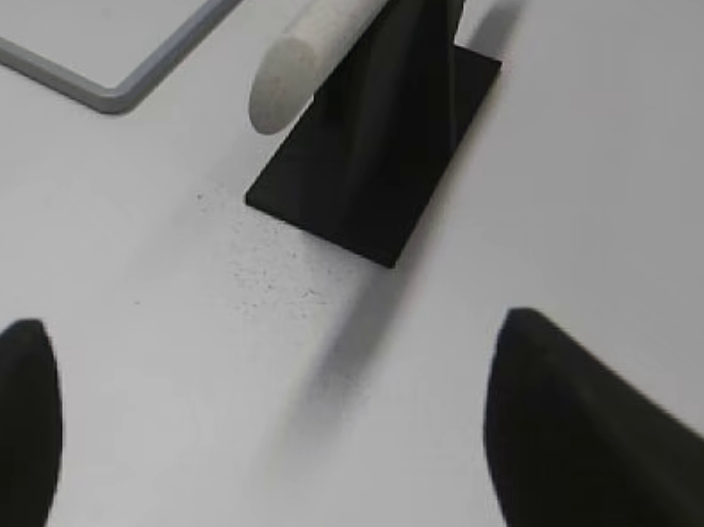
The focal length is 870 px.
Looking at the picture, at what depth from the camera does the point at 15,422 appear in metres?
0.10

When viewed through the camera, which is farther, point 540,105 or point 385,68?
point 540,105

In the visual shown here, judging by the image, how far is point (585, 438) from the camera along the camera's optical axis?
9.4cm

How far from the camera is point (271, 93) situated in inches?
10.20

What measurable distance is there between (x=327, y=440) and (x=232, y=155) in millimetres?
153

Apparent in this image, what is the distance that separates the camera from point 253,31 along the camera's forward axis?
1.575 feet

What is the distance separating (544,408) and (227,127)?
0.35m

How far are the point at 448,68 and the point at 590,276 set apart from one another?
0.11m

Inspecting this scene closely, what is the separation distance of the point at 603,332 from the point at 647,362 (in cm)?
2.1

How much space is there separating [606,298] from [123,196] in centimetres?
22.4

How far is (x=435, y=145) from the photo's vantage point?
433mm

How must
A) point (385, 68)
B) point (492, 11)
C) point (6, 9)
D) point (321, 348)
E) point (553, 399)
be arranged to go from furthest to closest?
point (492, 11), point (6, 9), point (321, 348), point (385, 68), point (553, 399)

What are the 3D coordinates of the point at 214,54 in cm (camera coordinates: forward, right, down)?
(46.8, -7.5, -11.4)

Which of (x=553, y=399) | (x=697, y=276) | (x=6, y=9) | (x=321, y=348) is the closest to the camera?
(x=553, y=399)

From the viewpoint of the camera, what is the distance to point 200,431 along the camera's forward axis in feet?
1.12

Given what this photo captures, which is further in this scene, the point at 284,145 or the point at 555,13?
the point at 555,13

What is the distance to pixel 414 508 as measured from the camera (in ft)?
1.10

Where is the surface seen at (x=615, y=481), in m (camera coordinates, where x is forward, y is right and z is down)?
(0.087, 0.025, 0.020)

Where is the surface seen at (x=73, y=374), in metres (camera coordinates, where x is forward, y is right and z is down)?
(0.349, -0.112, 0.045)

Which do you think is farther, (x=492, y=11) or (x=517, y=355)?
(x=492, y=11)

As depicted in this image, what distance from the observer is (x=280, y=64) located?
0.26 meters

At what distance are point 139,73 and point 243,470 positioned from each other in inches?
8.47

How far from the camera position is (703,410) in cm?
37.5
